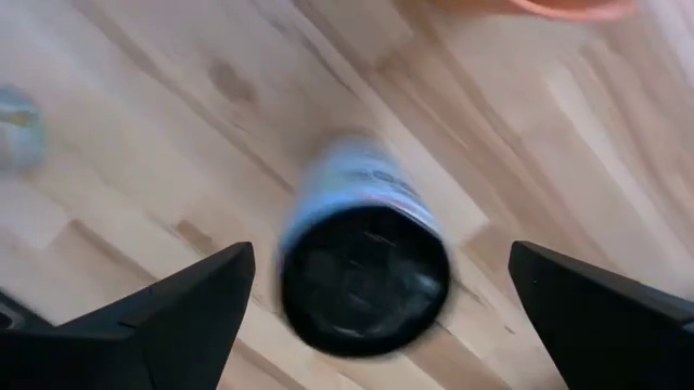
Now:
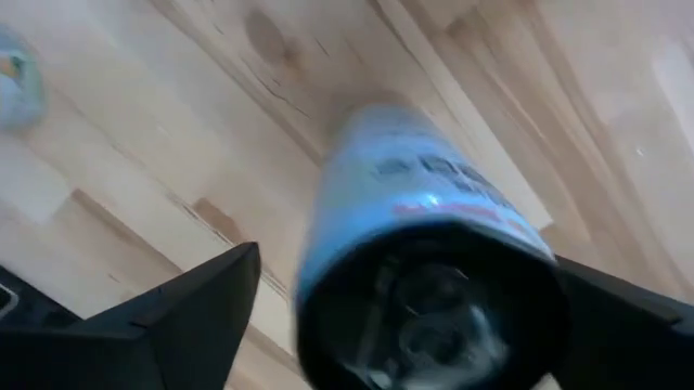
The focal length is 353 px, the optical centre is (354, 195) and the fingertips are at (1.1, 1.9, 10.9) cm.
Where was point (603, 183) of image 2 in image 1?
[525, 183]
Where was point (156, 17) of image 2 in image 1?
[139, 73]
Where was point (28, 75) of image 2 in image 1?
[33, 123]
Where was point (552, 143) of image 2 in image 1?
[476, 153]
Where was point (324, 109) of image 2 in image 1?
[281, 138]
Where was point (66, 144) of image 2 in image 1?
[64, 180]
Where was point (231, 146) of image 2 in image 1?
[206, 174]
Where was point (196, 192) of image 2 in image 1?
[178, 215]
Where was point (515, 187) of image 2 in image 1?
[451, 194]
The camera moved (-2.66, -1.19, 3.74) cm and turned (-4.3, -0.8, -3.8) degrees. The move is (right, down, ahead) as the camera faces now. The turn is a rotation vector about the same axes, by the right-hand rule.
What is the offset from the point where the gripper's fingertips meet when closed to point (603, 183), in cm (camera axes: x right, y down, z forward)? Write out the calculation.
Match in image 1: (525, 183)
Lens distortion: small
Corrected for the turn = (525, 183) rotated by (4.3, 0.8, 3.8) degrees = (533, 168)
Parallax in x = 533 − 603 = -70 px
Pixels from centre = 533 − 354 = 179 px
Depth = (focal length × move right − pixels from centre × move ahead) / parallax = (353 × (-2.66) − 179 × 3.74) / (-70) = (-938.98 − 669.46) / (-70) = -1608.44 / (-70) = 23.0 cm
Right of the camera ≈ 16.4 cm
Down from the camera ≈ -0.8 cm
From the fingertips = (right, down, depth) − fingertips = (16.4, -0.8, 23.0) − (1.1, 1.9, 10.9) = (15.3, -2.7, 12.1) cm
Between the fingers? no
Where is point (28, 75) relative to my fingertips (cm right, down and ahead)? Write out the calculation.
Match in image 1: (33, 123)
Lens distortion: small, but the point shifts too little to triangulate reliably
Depth by eye ≈ 18.8 cm
Right of the camera ≈ -17.6 cm
Down from the camera ≈ -6.5 cm
From the fingertips = (right, down, depth) − fingertips = (-17.6, -6.5, 18.8) − (1.1, 1.9, 10.9) = (-18.7, -8.4, 7.9) cm
Between the fingers? no
